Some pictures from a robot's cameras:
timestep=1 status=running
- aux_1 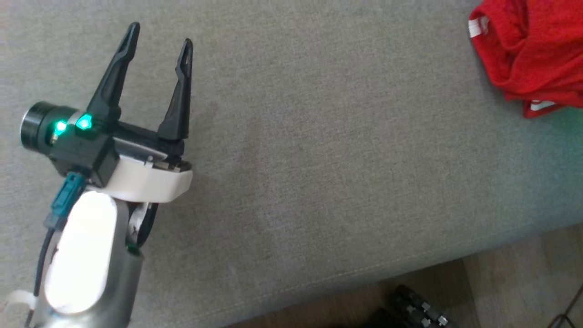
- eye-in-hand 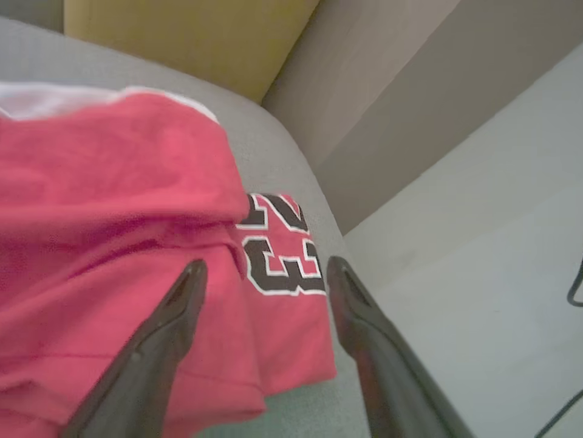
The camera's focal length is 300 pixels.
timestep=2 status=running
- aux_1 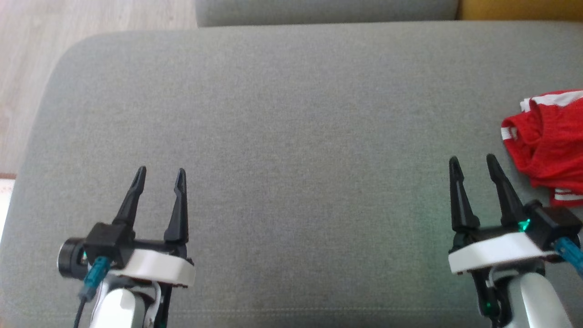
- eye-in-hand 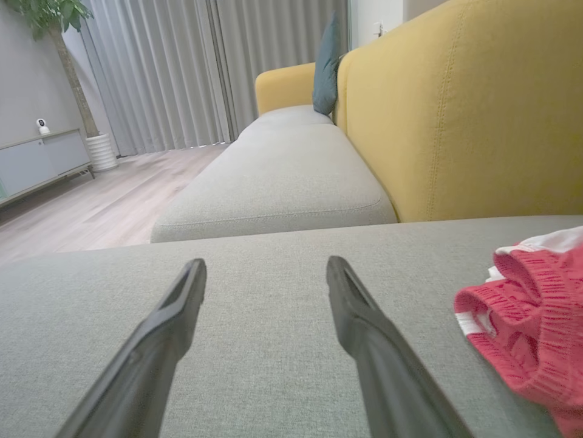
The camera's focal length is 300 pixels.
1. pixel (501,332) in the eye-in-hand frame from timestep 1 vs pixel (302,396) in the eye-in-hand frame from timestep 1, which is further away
pixel (501,332) in the eye-in-hand frame from timestep 1
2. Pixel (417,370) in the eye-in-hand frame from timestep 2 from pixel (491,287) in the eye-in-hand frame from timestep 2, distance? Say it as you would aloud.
twenty centimetres
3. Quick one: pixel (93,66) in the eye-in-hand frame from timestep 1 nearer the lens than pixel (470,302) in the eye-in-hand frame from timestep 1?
yes
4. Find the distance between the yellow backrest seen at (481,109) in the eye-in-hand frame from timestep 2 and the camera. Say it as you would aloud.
forty-eight centimetres
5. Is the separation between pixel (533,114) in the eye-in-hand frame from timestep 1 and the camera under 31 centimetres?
no
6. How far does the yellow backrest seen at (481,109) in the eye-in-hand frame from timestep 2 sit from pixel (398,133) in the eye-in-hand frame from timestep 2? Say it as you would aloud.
eighteen centimetres
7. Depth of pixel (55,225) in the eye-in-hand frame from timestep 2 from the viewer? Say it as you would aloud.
one hundred seventy-five centimetres
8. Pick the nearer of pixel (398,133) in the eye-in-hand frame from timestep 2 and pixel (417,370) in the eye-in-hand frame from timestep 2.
pixel (417,370) in the eye-in-hand frame from timestep 2
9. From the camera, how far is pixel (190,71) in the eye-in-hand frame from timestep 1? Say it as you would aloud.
forty-four centimetres
